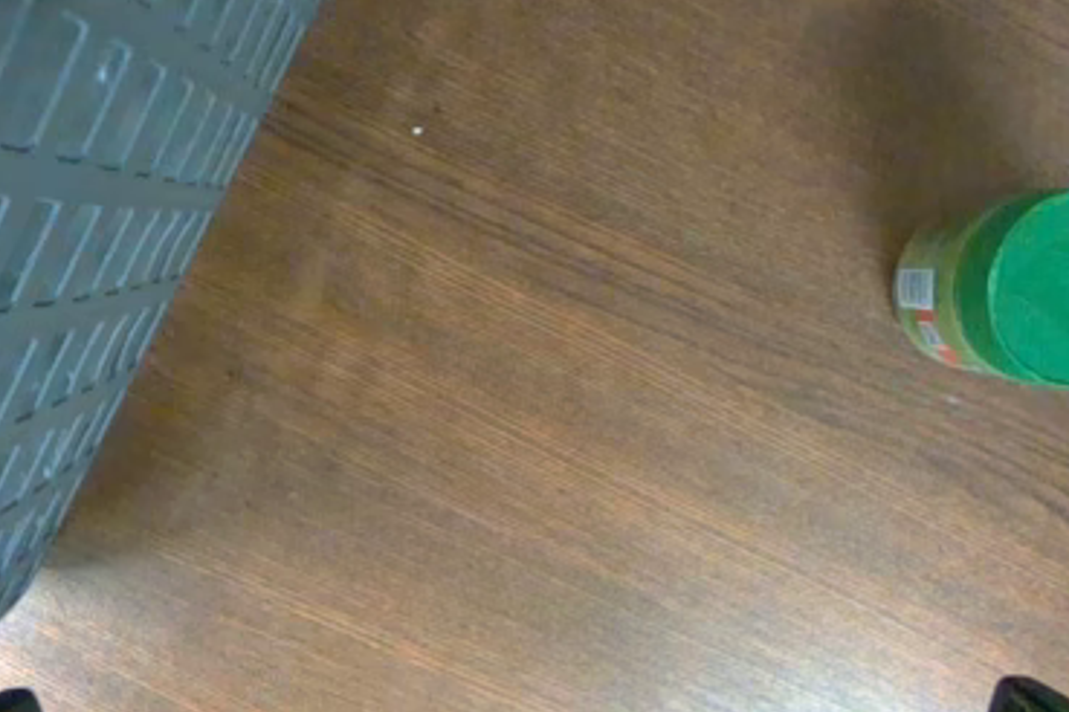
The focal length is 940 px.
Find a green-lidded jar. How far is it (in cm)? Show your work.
Location: (1038, 287)
Endpoints: (1042, 192), (1042, 386)
Span in the image = 386 - 192 = 194 px
Actual span ≈ 6.3 cm
Depth = focal length * actual span / span in the image = 940 * 6.3 / 194 = 30.5 cm
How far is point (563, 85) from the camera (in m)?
0.381
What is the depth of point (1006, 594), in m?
0.401
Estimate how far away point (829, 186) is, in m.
0.384
